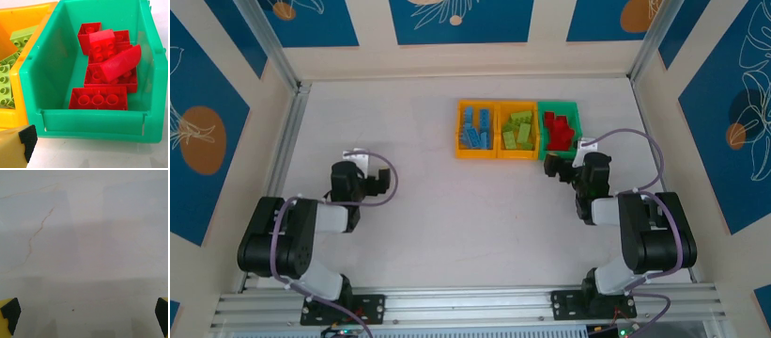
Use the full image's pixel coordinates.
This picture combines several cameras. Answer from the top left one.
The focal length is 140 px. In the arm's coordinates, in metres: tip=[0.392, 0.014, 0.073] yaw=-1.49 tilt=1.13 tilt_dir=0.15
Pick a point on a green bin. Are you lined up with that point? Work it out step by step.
Green bin: pixel (94, 122)
Where the gripper would land if it went straight down: (111, 152)
Offset right in the picture ≈ -0.011 m
Offset up in the picture ≈ 0.017 m
Picture right, in the arm's axes = (cos(yaw), sin(yaw)) = (cos(-1.49), sin(-1.49)) = (0.081, -0.997)
Picture up, in the arm's axes = (-sin(yaw), cos(yaw)) = (0.997, 0.081)
Move = offset right × picture right + offset up × picture up = -0.011 × (0.081, -0.997) + 0.017 × (0.997, 0.081) = (0.016, 0.012) m
Target = tip + move = (0.392, 0.014) + (0.016, 0.012) = (0.408, 0.026) m
Length of the move = √(0.016² + 0.012²) = 0.02000 m
Lined up (within 0.02 m)? 0.02000 ≥ 0.02, so no
